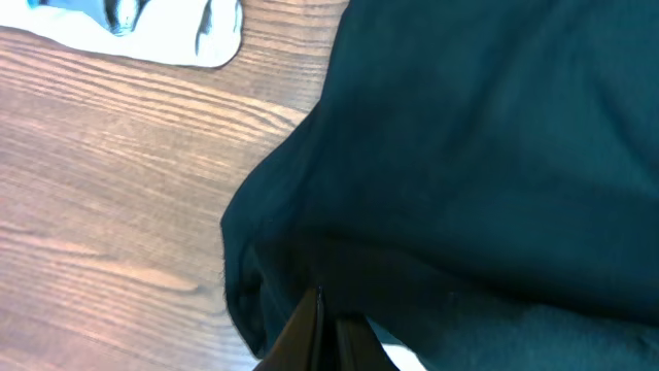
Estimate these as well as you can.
Between the spot at (336, 144) and the spot at (372, 341), the one that comes first in depth is the spot at (372, 341).
In camera coordinates, the spot at (623, 271) has a depth of 9.3 inches.
Seen from the camera, of the spot at (74, 236) and the spot at (338, 75) the further one is the spot at (74, 236).
